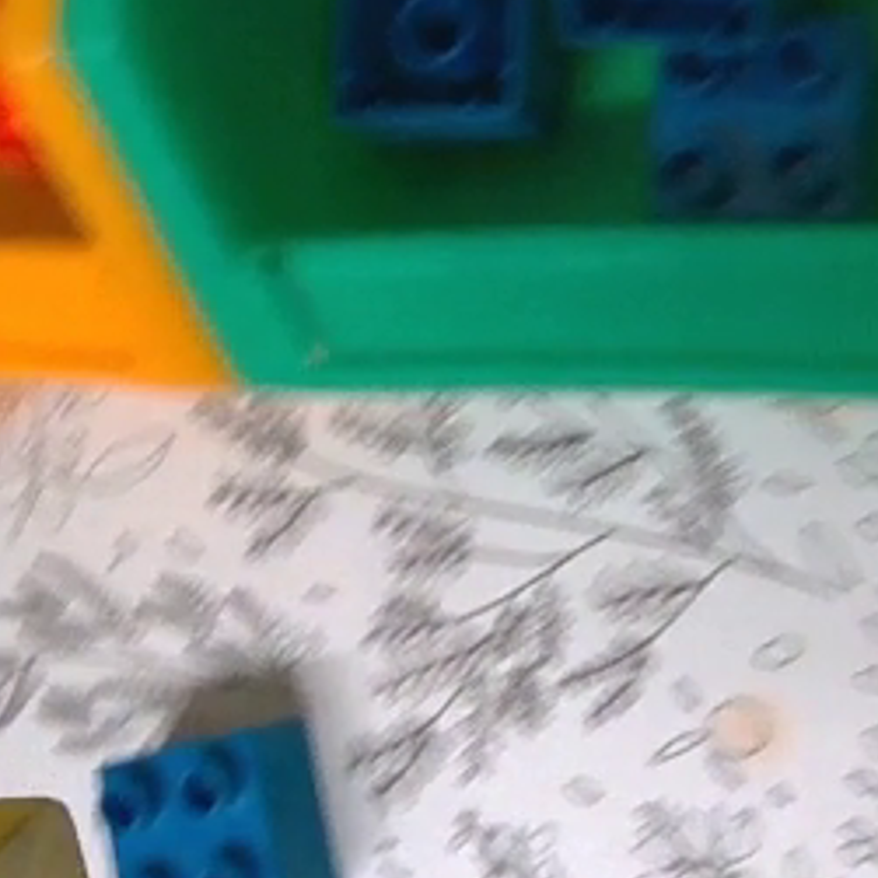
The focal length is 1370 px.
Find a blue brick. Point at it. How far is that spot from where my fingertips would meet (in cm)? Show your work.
Where the fingertips would meet: at (594, 855), depth: about 9.3 cm
Blue brick: at (218, 834), depth: about 22.2 cm
Ahead = object depth - fingertip depth = 22.2 - 9.3 = 12.9 cm
Right of the fingertips: about -6.0 cm
Down from the fingertips: about 4.6 cm
Distance = sqrt(ahead^2 + right^2 + down^2) = sqrt(12.9^2 + (-6.0)^2 + 4.6^2) = 15.0 cm
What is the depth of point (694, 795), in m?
0.22
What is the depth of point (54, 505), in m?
0.26
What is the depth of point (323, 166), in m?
0.22
